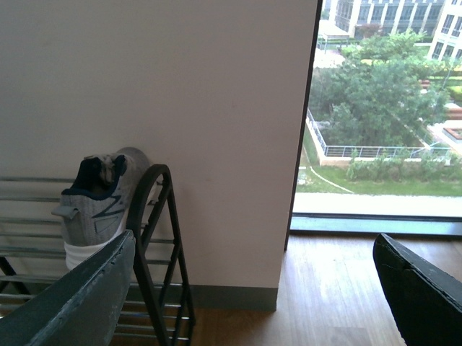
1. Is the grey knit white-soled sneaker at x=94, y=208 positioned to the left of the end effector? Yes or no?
yes
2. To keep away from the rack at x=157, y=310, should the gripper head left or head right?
right
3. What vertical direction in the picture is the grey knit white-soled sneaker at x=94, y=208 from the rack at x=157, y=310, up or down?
up
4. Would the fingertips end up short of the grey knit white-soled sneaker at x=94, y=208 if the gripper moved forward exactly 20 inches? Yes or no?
no
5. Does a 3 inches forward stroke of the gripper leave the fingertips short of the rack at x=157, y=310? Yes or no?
yes
